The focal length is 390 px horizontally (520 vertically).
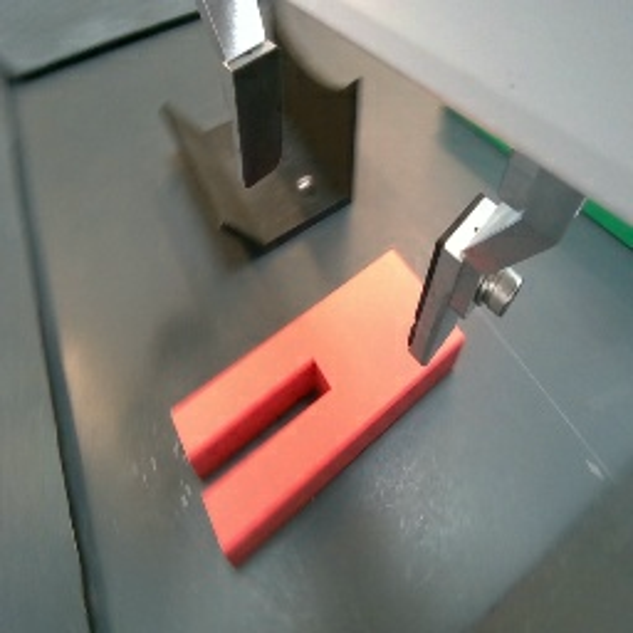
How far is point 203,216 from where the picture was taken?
30.0 centimetres

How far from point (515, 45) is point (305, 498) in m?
0.172

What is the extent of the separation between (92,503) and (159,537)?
0.041 meters

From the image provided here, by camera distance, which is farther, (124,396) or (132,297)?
(132,297)

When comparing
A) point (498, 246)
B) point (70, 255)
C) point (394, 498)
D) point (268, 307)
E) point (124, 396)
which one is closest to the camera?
point (498, 246)

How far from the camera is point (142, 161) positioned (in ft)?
1.088

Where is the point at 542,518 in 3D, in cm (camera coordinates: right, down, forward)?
(11.9, 7.6, 19.4)

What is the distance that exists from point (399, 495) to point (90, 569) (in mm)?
158

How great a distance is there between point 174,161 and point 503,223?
29.7 centimetres

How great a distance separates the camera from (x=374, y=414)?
197 mm

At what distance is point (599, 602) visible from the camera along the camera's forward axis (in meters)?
0.153

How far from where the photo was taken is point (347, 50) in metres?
0.404

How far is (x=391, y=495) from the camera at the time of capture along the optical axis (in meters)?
0.202

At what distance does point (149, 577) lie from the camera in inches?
7.40

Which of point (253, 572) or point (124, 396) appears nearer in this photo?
point (253, 572)

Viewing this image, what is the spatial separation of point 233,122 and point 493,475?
184 millimetres

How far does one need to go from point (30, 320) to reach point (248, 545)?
0.588 ft

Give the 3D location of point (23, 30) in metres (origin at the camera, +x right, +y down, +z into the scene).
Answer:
(-0.289, -0.219, 0.389)

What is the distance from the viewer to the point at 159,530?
19.8 centimetres

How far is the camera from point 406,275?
23.5 centimetres

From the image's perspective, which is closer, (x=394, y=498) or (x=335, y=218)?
(x=394, y=498)

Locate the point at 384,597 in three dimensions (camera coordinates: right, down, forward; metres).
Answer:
(0.036, 0.098, 0.181)

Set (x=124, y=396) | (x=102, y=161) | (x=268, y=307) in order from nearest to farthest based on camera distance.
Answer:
(x=124, y=396) → (x=268, y=307) → (x=102, y=161)
